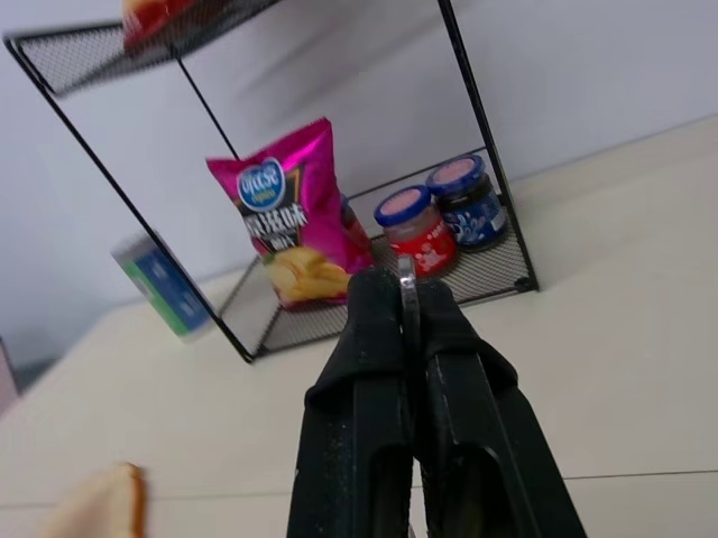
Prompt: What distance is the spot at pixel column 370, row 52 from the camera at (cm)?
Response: 50.3 cm

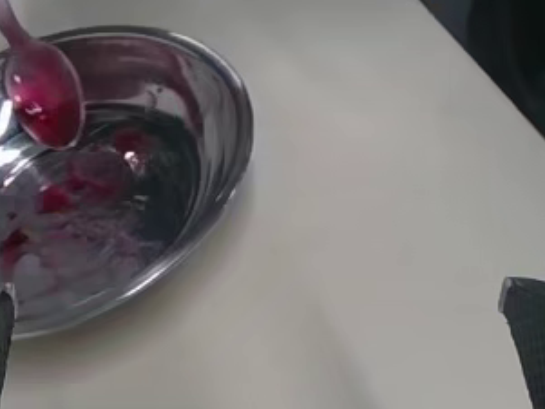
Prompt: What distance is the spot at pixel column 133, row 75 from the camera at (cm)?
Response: 27.1 cm

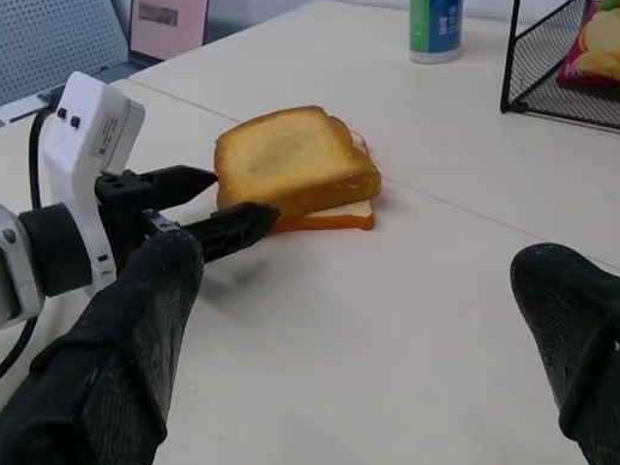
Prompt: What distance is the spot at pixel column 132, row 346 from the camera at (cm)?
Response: 6.4 cm

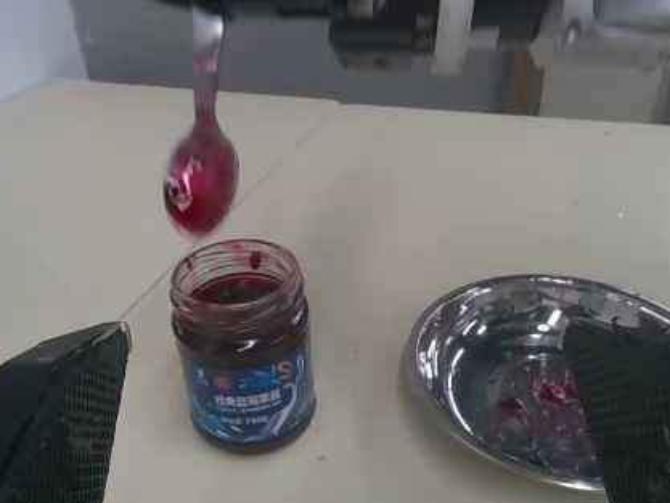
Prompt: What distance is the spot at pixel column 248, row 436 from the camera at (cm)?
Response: 26.6 cm

